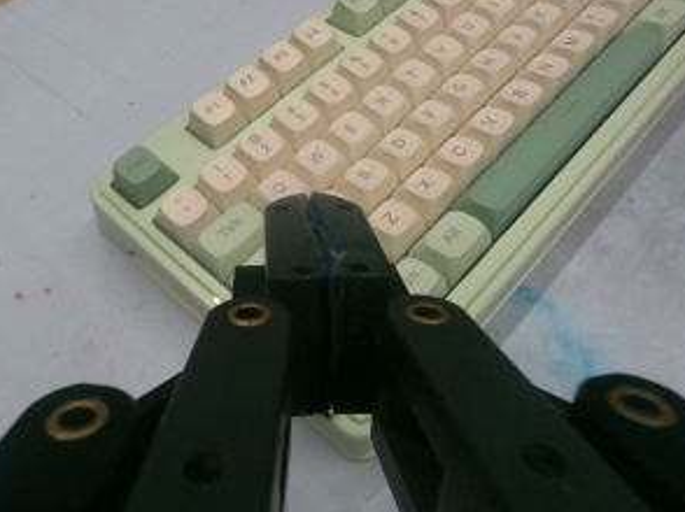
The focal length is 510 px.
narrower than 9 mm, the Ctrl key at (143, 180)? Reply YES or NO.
NO.

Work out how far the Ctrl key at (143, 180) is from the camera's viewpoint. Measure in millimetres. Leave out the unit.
182

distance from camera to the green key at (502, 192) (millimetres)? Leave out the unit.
166

